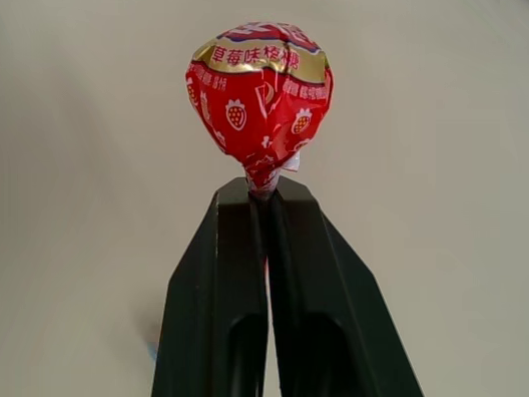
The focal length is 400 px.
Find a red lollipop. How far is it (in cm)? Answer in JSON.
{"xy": [260, 102], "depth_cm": 7.5}
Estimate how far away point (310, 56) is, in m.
0.081
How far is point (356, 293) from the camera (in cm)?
6.4
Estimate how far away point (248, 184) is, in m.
0.085
